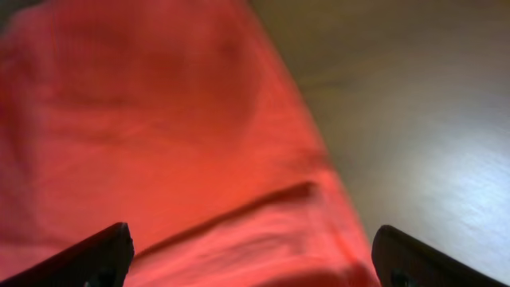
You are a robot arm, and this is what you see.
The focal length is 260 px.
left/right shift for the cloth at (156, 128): left 8.4 cm
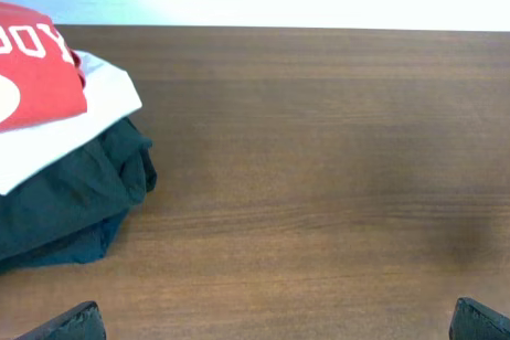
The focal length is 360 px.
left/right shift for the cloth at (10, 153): left 21.6 cm
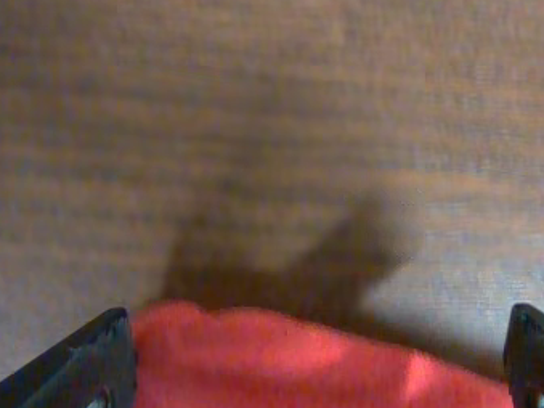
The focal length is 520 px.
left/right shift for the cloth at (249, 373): left 1.5 cm
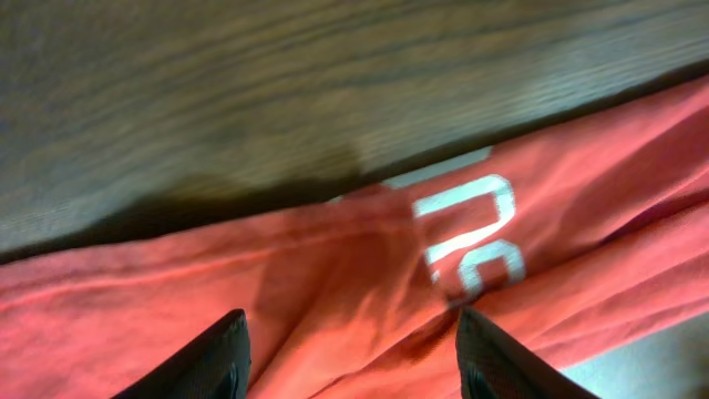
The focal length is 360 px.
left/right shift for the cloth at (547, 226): right 8.9 cm
